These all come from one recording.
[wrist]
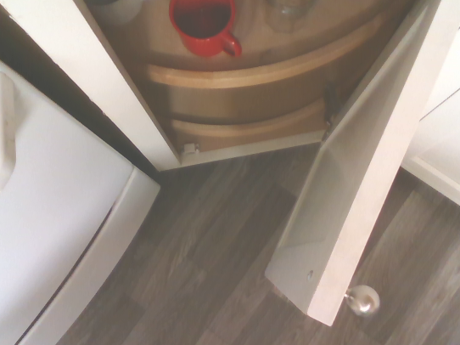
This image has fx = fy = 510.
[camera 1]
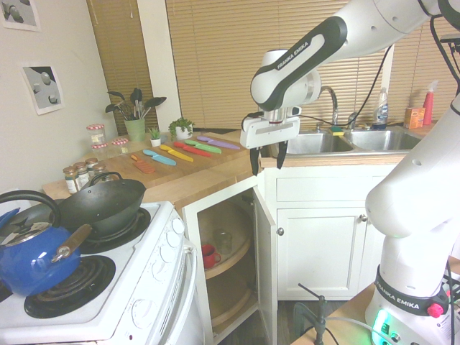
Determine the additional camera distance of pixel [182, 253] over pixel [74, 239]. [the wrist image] Estimated 38.0 centimeters.
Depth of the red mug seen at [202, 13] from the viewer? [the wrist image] Around 75.5 centimeters.
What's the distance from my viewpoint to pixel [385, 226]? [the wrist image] Its depth is about 116.5 centimeters.
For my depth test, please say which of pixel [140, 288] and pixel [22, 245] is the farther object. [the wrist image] It would be pixel [140, 288].
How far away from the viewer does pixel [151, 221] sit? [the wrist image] Maybe 117.7 centimeters.
